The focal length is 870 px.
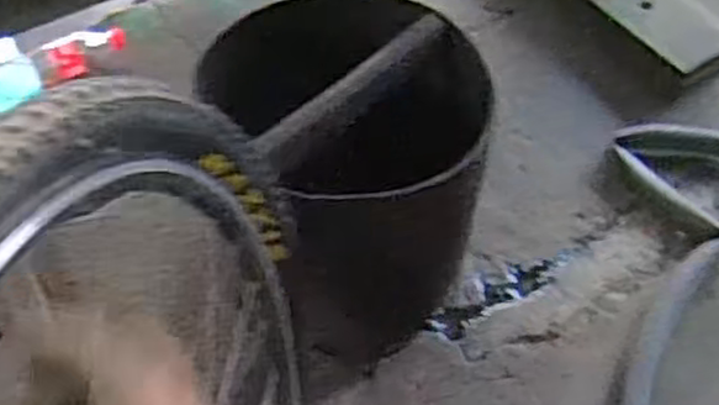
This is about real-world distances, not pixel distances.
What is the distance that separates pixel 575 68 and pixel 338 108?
64.4cm

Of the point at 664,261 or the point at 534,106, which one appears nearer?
the point at 664,261

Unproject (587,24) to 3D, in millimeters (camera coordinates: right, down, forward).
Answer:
(353, -277, 1344)

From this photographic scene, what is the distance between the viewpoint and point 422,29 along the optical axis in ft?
2.941

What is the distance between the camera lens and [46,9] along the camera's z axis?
0.738 metres

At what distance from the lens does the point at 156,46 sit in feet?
4.329

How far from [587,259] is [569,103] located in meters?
0.271

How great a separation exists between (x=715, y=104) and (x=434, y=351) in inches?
23.01

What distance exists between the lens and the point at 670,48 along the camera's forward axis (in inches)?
49.49

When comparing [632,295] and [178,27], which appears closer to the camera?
[632,295]

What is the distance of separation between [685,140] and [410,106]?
0.528 m

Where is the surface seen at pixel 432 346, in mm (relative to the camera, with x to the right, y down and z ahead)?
(84, 165, 1019)

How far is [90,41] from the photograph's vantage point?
4.050 ft

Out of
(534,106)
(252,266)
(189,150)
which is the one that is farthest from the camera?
(534,106)

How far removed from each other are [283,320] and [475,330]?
0.303m

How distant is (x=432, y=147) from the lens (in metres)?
0.849

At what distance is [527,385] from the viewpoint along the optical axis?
984mm

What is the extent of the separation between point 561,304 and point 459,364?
15.1cm

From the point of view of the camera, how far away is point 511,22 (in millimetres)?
1430

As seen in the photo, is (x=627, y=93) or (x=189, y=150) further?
(x=627, y=93)

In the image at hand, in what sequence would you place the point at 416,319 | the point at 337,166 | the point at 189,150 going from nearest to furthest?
the point at 189,150
the point at 337,166
the point at 416,319

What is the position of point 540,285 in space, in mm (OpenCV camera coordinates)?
(221, 101, 1071)

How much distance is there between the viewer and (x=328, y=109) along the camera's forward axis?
0.857m
